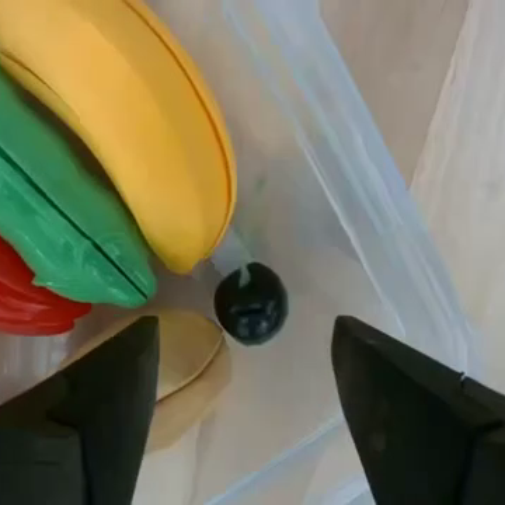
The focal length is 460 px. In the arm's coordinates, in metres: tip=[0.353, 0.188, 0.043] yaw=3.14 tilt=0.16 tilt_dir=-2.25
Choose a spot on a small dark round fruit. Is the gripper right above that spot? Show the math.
Small dark round fruit: at (251, 303)
Going straight down, the gripper lands at: (233, 304)
Offset right in the picture ≈ 0.005 m
Offset up in the picture ≈ 0.000 m
Picture right, in the arm's axes = (cos(yaw), sin(yaw)) = (cos(3.14), sin(3.14)) = (-1.000, 0.002)
Picture up, in the arm's axes = (-sin(yaw), cos(yaw)) = (-0.002, -1.000)
Move = offset right · picture right + offset up · picture up = 0.005 · (-1.000, 0.002) + 0.000 · (-0.002, -1.000) = (-0.005, 0.000) m
Goal = tip + move = (0.353, 0.188) + (-0.005, 0.000) = (0.348, 0.188) m
Distance to move = √((-0.005)² + 0.000²) = 0.005 m
Lined up (within 0.02 m)? 0.005 < 0.02, so yes
